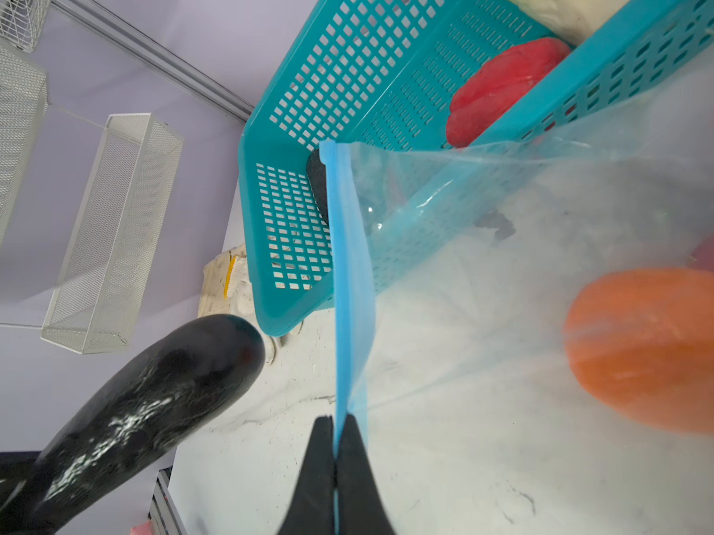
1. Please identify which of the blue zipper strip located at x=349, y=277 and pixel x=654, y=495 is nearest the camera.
The blue zipper strip located at x=349, y=277.
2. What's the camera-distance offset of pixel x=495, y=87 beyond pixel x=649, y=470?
Approx. 1in.
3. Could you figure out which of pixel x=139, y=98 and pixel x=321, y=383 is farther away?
Pixel x=139, y=98.
